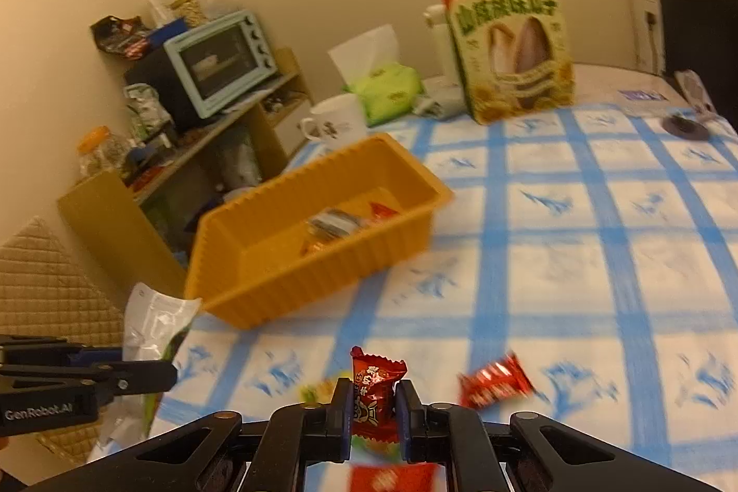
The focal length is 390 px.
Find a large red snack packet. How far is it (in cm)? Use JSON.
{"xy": [503, 378], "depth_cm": 25.2}
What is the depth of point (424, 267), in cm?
37.6
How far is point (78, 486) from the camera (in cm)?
4.9
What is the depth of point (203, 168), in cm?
137.7
